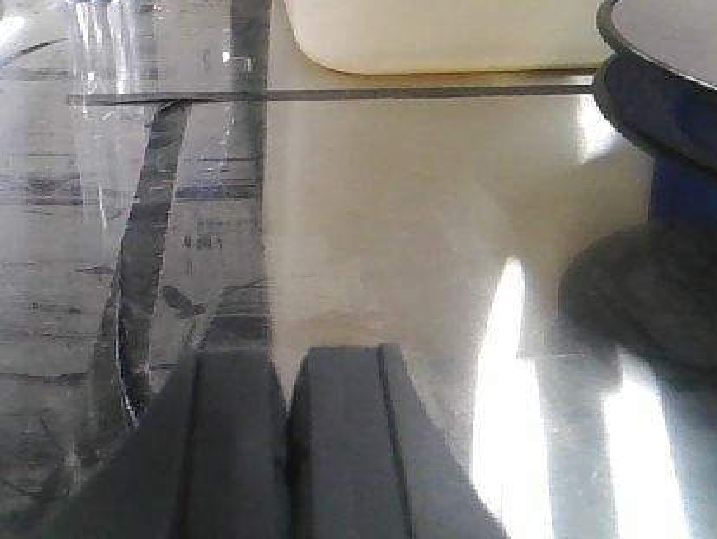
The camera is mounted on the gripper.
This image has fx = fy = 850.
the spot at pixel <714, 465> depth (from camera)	22.4 centimetres
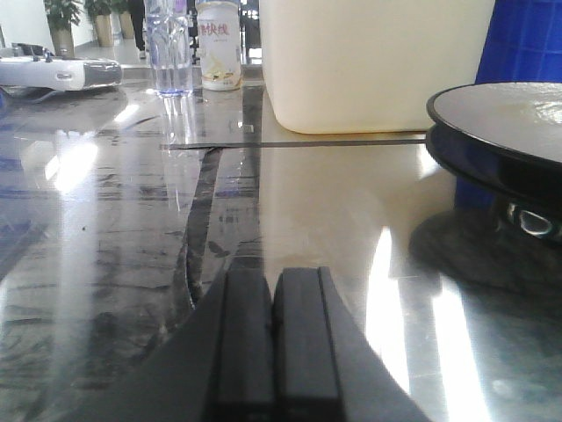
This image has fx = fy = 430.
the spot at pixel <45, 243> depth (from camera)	28.5 centimetres
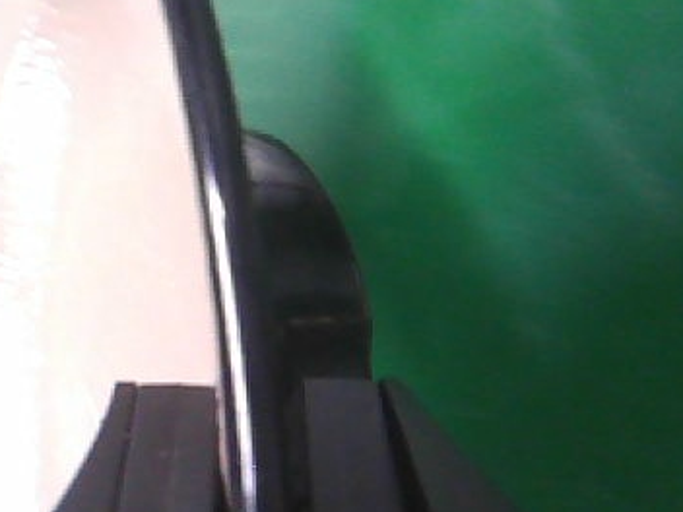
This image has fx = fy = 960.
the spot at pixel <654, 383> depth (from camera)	26.4 centimetres
